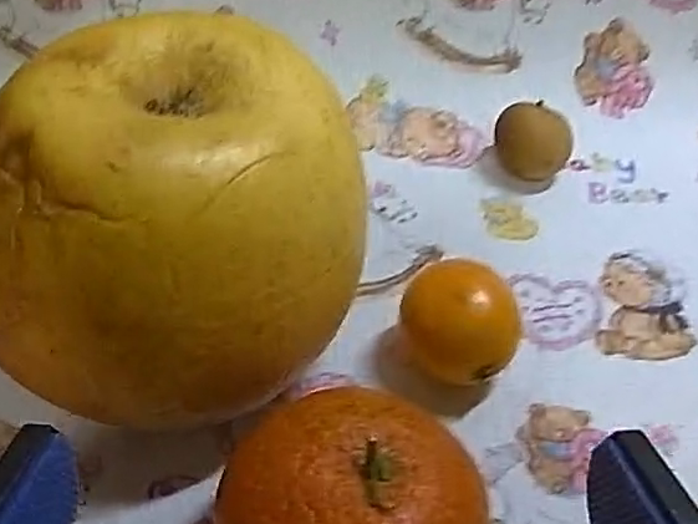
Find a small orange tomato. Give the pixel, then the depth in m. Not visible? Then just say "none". column 459, row 324, 0.16 m
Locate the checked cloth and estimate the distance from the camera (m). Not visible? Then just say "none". none
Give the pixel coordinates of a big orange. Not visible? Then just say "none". column 352, row 519
